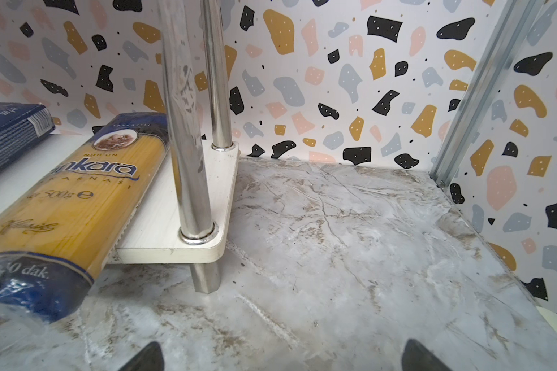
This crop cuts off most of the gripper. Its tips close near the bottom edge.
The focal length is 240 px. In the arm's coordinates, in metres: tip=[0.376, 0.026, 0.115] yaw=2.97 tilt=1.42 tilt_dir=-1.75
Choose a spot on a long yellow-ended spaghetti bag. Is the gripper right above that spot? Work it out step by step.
Long yellow-ended spaghetti bag: pixel (29, 263)
Where the gripper would land: below the picture
Gap right in the picture ≈ -0.135 m
Gap up in the picture ≈ 0.042 m
Picture right, in the arm's axes = (cos(yaw), sin(yaw)) = (cos(2.97), sin(2.97)) = (-0.985, 0.171)
Picture up, in the arm's axes = (-sin(yaw), cos(yaw)) = (-0.171, -0.985)
Move = gap right × picture right + gap up × picture up = -0.135 × (-0.985, 0.171) + 0.042 × (-0.171, -0.985) = (0.126, -0.064) m
Target = tip + move = (0.376, 0.026) + (0.126, -0.064) = (0.502, -0.038) m
Length of the move = √(0.126² + (-0.064)²) = 0.141 m
Lined up (within 0.02 m)? 0.141 ≥ 0.02, so no
